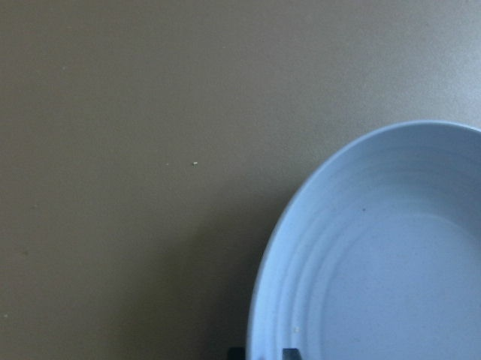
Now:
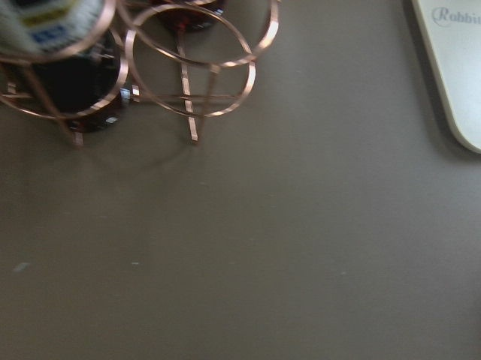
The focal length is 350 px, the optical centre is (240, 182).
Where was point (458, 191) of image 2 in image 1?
out of view
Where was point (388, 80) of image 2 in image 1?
out of view
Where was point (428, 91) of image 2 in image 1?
out of view
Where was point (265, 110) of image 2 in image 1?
out of view
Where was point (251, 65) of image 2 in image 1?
out of view
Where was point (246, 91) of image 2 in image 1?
out of view
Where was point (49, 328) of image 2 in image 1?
out of view
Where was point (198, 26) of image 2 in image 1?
out of view
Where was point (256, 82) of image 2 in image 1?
out of view
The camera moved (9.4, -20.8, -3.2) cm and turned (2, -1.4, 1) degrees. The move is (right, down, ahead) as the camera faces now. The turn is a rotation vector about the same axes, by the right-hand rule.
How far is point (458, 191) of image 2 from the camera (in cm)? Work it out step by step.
Match in image 1: out of view, so can't triangulate
Depth by eye ≈ 34.7 cm
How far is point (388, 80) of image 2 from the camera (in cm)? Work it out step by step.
Match in image 1: out of view, so can't triangulate
Depth by eye ≈ 36.2 cm
